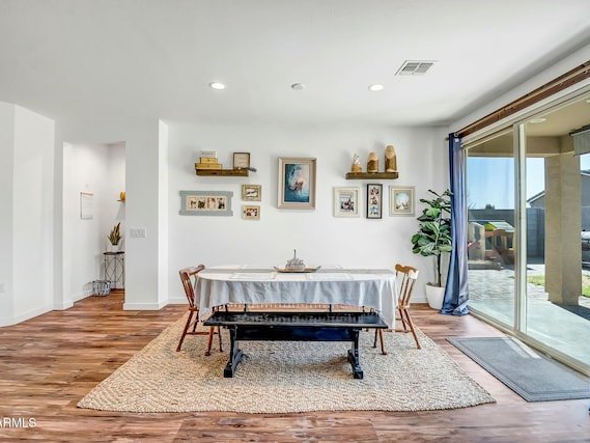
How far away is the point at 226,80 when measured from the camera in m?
3.09

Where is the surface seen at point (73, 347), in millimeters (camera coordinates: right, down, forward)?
(-2156, 1221, 3061)

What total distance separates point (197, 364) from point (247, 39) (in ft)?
8.67

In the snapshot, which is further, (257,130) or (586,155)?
(257,130)

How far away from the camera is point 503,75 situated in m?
2.98

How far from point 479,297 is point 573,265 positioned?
1488 millimetres

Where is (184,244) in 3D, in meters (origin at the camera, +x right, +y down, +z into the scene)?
(-1.63, 0.34, 4.63)

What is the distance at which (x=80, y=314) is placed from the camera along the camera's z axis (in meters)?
4.12

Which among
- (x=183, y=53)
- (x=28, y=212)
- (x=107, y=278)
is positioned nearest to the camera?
(x=183, y=53)

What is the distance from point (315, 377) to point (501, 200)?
2931 millimetres

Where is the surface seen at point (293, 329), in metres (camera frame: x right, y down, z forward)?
(-0.01, 0.84, 2.46)

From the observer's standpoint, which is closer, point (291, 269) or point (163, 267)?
point (291, 269)

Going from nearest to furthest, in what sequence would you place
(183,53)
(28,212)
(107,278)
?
(183,53), (28,212), (107,278)

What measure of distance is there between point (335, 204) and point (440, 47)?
2.52 meters

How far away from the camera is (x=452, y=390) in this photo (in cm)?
229

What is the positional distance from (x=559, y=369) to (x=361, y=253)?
8.19 ft

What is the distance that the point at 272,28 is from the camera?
2.23 m

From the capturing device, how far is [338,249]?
466 centimetres

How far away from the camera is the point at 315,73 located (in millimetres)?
2924

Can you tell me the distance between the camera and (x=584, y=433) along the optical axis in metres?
1.84

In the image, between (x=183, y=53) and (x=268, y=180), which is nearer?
(x=183, y=53)

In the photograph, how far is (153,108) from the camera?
152 inches

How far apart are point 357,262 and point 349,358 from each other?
2130mm
